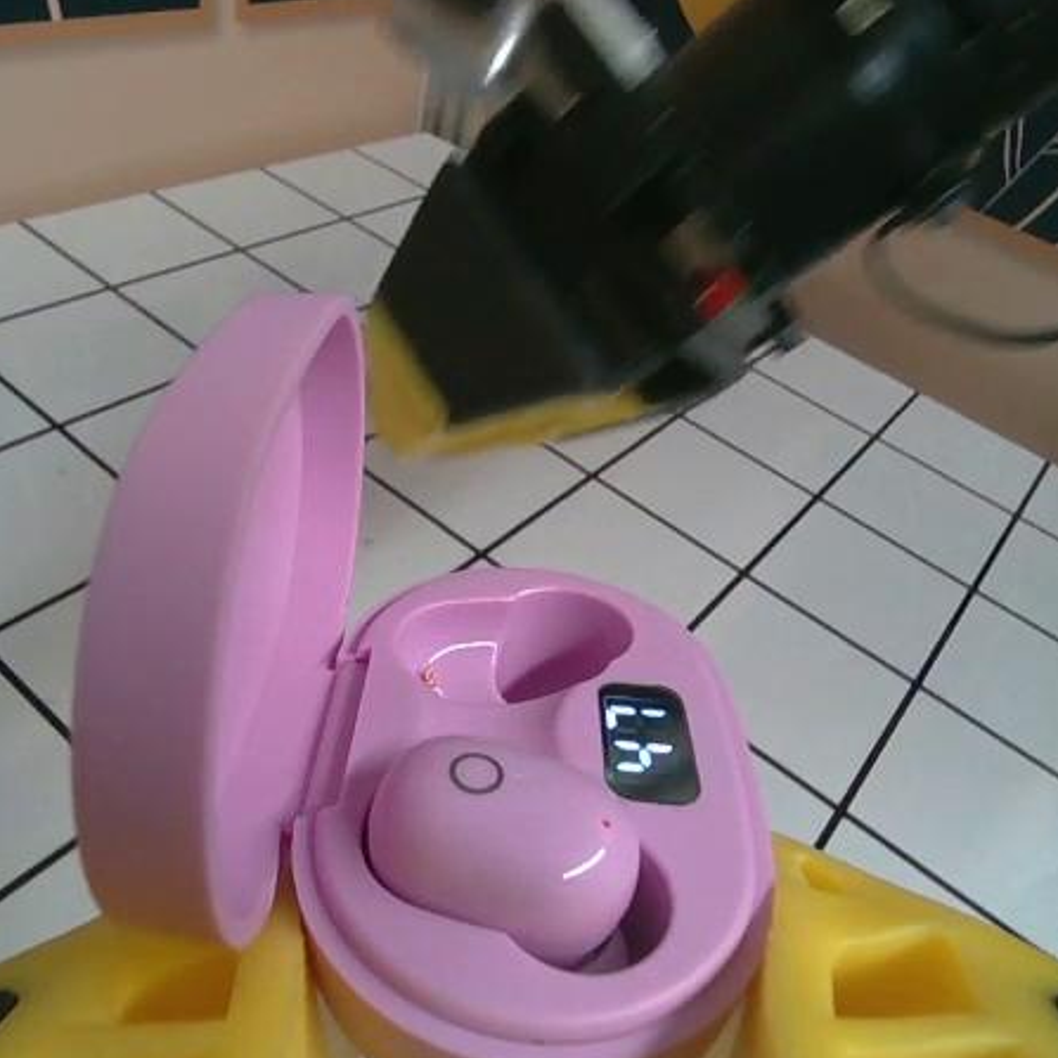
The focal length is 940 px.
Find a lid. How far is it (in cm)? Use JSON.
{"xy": [226, 552], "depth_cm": 5.5}
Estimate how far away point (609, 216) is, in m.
0.181
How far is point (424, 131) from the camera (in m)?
0.887
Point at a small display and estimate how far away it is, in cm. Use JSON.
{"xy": [644, 734], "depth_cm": 8.6}
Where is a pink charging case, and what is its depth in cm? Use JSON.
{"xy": [252, 450], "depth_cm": 6.0}
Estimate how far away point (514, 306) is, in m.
0.193
